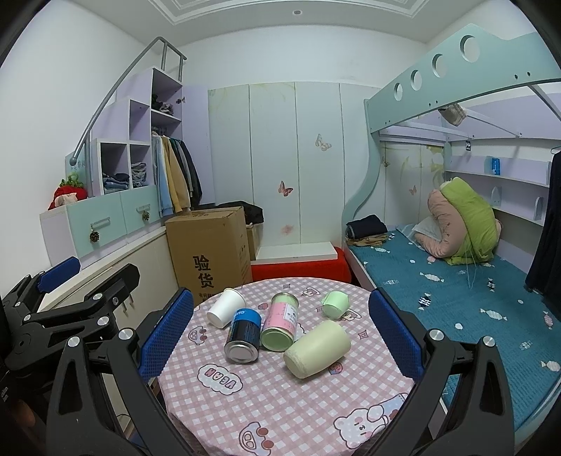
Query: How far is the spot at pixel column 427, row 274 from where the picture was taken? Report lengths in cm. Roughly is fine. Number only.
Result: 108
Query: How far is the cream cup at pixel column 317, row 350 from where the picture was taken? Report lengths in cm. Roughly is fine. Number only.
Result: 31
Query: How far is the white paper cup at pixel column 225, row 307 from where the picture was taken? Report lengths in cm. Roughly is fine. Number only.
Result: 47
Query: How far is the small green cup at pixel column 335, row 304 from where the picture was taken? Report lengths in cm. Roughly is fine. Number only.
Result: 46
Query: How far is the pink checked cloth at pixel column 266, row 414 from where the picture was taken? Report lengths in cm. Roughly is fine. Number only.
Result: 25
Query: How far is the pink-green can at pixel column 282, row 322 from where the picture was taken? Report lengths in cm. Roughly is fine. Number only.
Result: 39
